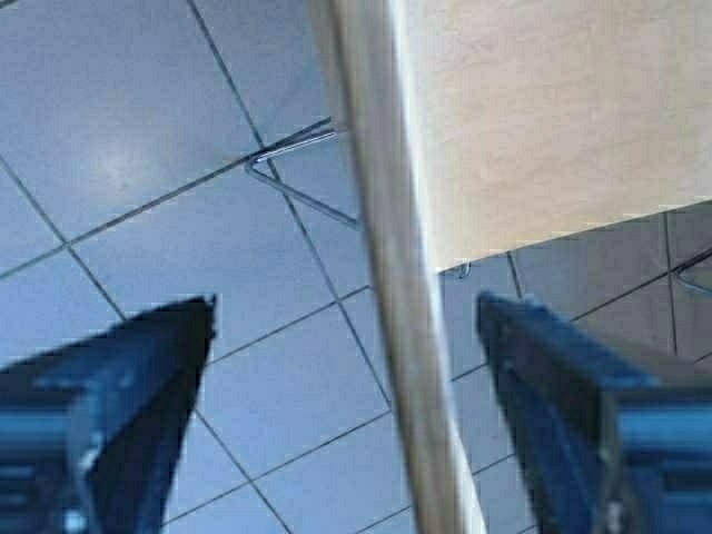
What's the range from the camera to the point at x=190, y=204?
The camera is 95.8 cm from the point at x=190, y=204.
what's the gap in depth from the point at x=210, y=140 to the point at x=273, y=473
Roughly 37.4 cm.
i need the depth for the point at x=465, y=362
I'd say 122.3 cm.
